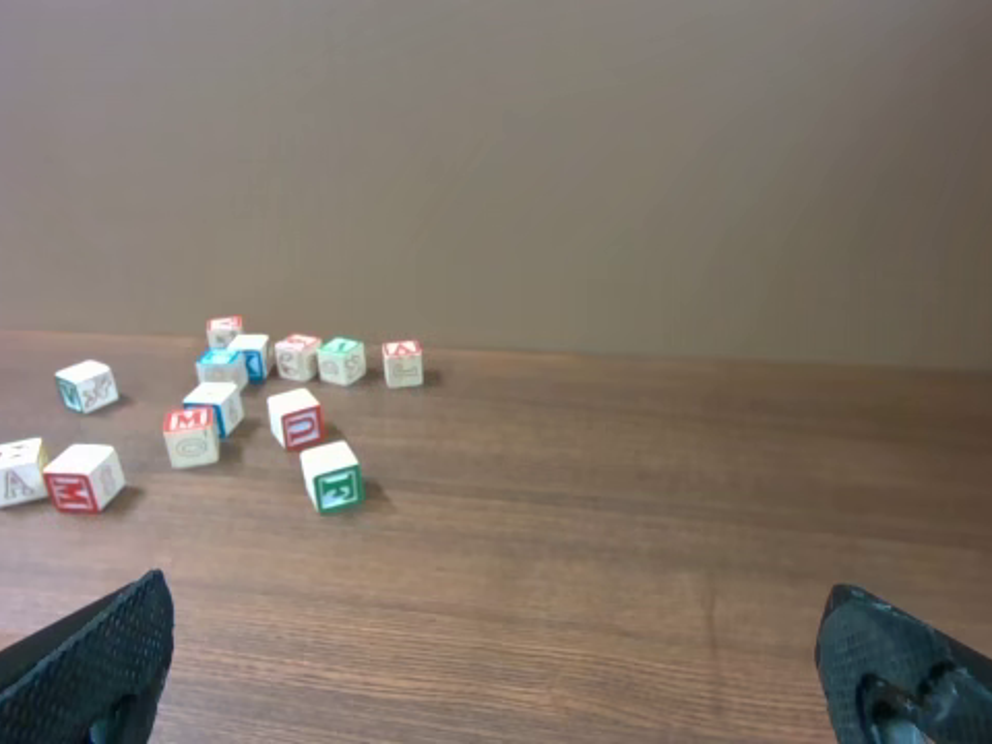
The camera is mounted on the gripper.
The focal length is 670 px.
### Which way, right or left, should the cat cube at <85, 478> be shifted to be centred horizontally in the image?
Options: left | right
right

### In this image, would the cat cube at <85, 478> be right or left of the soccer-ball cube at <292, 406>?
Options: left | right
left

### fingertips short of the soccer-ball cube at <292, 406> after moving the gripper 0.2 m forward?
Options: Yes | No
Yes

